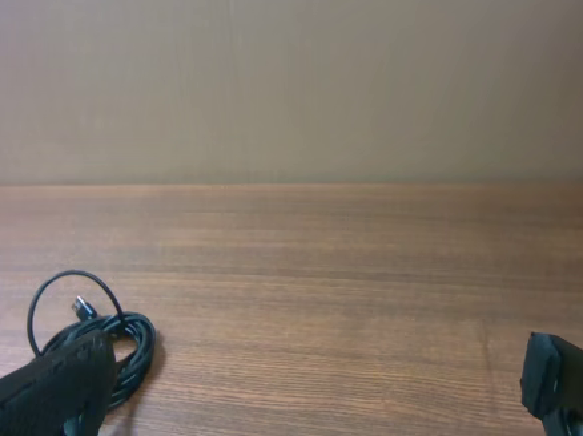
(1) Along the gripper's pointing direction, would the small plug seen at (85, 314) lie beyond a 20 centimeters advance? Return a boolean.
Solution: True
(2) The small plug seen at (85, 314) sits on which side of the fingers, left or right?
Solution: Left.
